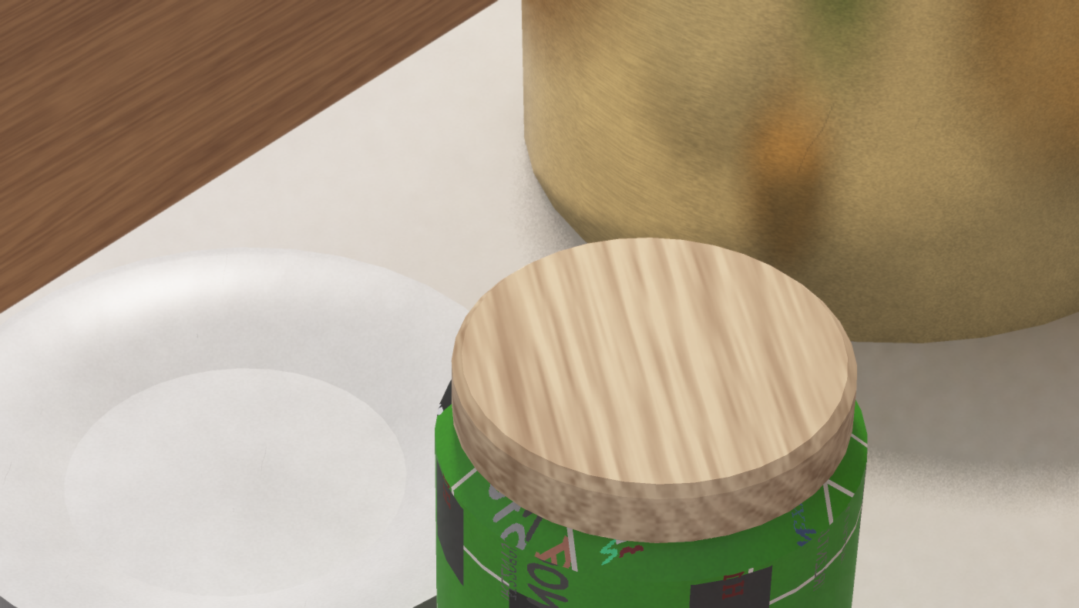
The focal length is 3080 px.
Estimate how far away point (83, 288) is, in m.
0.78
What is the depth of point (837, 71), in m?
0.75
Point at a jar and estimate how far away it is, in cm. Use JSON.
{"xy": [649, 437], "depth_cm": 58.5}
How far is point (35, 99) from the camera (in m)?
2.32
